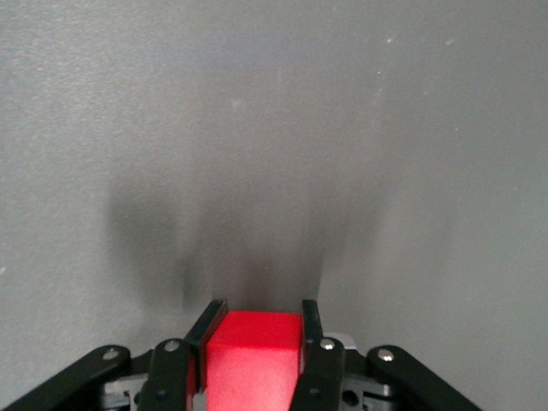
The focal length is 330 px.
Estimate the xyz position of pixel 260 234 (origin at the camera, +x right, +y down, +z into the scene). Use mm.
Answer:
(-7, 13, 157)

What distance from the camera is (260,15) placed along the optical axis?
148mm

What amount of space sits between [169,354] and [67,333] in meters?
0.06

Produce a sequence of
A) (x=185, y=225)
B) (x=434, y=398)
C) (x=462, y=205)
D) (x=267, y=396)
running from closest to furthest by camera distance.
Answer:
(x=434, y=398), (x=267, y=396), (x=185, y=225), (x=462, y=205)

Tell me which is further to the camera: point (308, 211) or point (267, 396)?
point (308, 211)

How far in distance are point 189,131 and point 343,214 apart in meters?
0.08

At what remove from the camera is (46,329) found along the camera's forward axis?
5.27 inches

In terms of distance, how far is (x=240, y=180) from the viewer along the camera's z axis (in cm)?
15.2

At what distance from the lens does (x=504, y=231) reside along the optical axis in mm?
201

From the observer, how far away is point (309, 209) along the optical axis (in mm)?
163

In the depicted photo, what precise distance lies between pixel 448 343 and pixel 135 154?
0.20m

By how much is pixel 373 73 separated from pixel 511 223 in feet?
0.42

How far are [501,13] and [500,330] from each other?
0.623 ft

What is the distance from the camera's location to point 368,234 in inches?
6.84

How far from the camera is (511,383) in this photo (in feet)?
0.70

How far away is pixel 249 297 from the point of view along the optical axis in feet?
0.52

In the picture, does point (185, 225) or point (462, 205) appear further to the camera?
point (462, 205)

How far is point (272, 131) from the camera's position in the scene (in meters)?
0.15

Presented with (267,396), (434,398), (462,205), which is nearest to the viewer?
(434,398)

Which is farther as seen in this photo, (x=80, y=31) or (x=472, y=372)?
(x=472, y=372)

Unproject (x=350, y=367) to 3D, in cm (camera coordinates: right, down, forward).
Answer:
(2.5, 5.4, 11.1)

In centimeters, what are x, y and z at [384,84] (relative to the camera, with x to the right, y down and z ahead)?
(5.6, -6.3, 16.9)

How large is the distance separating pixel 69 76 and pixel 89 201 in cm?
4.9
